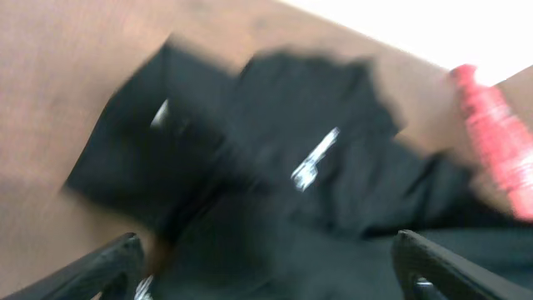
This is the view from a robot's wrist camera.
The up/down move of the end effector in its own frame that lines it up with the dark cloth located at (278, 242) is 107 mm down.
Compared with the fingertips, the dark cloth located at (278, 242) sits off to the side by 9 mm to the right.
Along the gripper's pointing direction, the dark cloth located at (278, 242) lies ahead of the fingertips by 110 mm.
